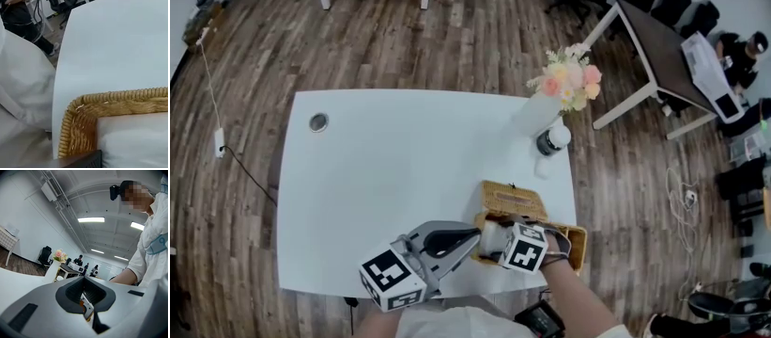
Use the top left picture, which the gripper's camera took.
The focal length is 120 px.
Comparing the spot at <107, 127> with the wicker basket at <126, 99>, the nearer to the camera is the wicker basket at <126, 99>.
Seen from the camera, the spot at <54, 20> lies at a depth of 290 cm.
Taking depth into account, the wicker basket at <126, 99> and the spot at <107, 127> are 4 cm apart.
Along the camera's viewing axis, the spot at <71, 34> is 39 cm out.
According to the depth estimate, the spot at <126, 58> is 22 cm from the camera.
